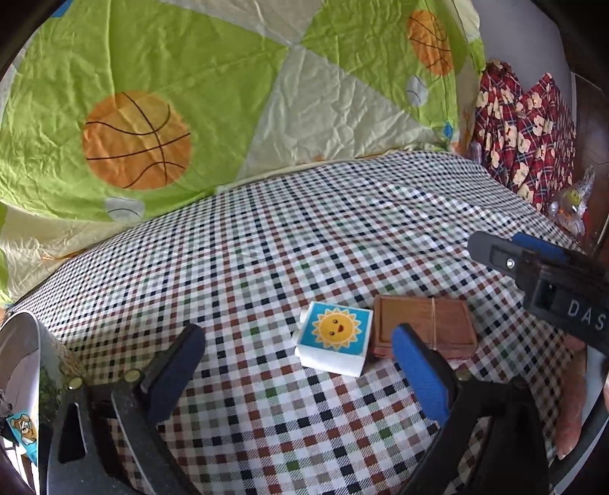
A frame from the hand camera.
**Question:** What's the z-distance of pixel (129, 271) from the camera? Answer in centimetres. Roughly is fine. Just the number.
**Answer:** 23

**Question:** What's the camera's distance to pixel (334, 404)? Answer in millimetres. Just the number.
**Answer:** 117

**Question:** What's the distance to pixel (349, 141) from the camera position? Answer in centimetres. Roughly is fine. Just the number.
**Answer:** 35

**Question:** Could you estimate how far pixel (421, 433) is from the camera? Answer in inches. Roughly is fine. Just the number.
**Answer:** 4

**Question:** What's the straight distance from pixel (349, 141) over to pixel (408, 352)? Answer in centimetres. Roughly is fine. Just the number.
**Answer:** 36

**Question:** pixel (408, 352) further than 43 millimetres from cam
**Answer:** yes

